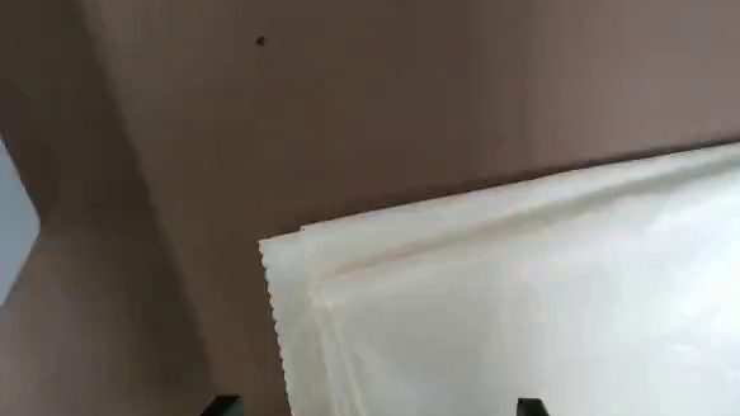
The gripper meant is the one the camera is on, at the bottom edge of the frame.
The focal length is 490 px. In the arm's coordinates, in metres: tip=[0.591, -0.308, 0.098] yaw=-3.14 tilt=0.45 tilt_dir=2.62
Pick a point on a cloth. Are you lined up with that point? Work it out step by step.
Cloth: pixel (547, 316)
Spot straight below the gripper: (322, 297)
Gap right in the picture ≈ 0.127 m
Gap up in the picture ≈ -0.033 m
Picture right, in the arm's axes = (cos(yaw), sin(yaw)) = (cos(-3.14), sin(-3.14)) = (-1.000, -0.002)
Picture up, in the arm's axes = (-sin(yaw), cos(yaw)) = (0.002, -1.000)
Move = gap right * picture right + gap up * picture up = 0.127 * (-1.000, -0.002) + (-0.033) * (0.002, -1.000) = (-0.127, 0.033) m
New position = tip + move = (0.591, -0.308) + (-0.127, 0.033) = (0.464, -0.275) m
Length of the move = sqrt((-0.127)^2 + 0.033^2) = 0.131 m
Lined up (within 0.02 m)? 0.131 >= 0.02, so no
